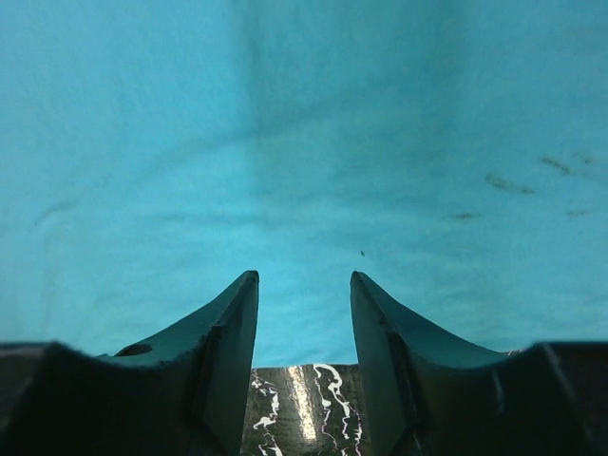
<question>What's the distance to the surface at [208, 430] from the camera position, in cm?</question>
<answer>7.6 centimetres</answer>
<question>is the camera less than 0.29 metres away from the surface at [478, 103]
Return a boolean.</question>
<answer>true</answer>
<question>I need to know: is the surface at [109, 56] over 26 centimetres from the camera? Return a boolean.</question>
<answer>false</answer>
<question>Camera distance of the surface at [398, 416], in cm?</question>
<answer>7.4 centimetres</answer>
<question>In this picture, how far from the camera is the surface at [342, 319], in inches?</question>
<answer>9.3 inches</answer>
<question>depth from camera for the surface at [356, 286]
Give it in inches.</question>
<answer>5.4 inches</answer>
